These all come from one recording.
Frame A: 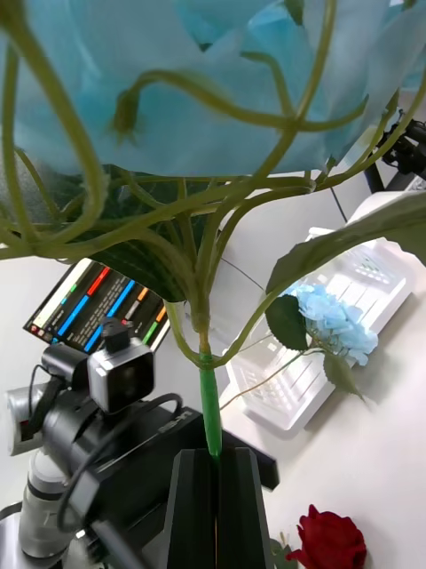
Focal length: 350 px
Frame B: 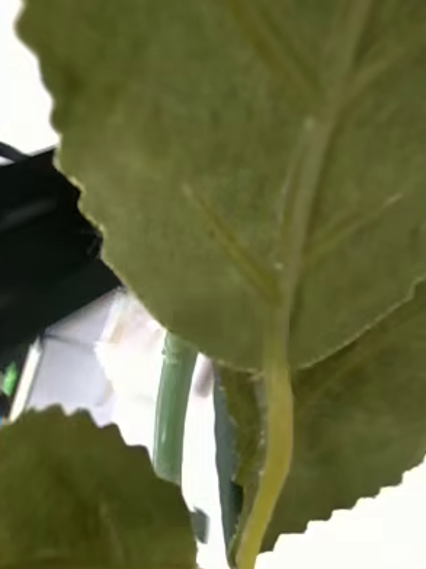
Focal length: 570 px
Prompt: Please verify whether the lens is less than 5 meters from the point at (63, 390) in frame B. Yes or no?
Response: yes

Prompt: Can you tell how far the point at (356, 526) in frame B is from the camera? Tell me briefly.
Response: 0.498 meters.

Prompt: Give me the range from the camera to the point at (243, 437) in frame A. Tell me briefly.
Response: Looks like 0.780 meters.

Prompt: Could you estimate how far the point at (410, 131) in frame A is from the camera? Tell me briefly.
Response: Depth: 0.915 meters.

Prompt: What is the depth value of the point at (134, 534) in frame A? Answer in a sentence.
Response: I'd estimate 0.213 meters.

